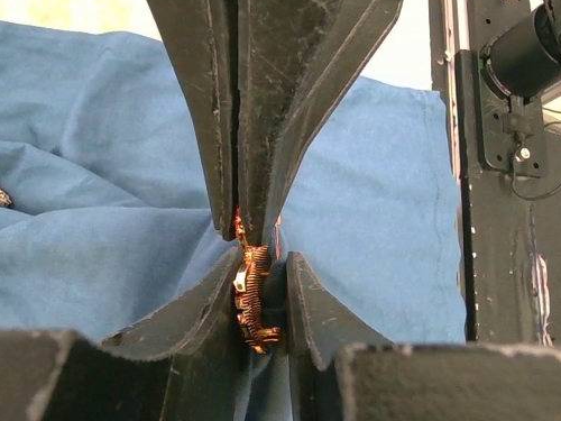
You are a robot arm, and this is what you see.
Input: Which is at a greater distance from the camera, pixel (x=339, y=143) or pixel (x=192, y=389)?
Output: Pixel (x=339, y=143)
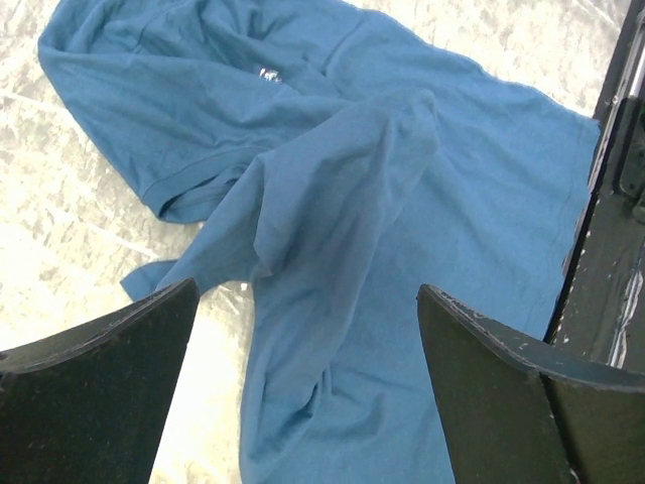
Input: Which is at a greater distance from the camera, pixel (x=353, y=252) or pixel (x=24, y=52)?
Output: Pixel (x=24, y=52)
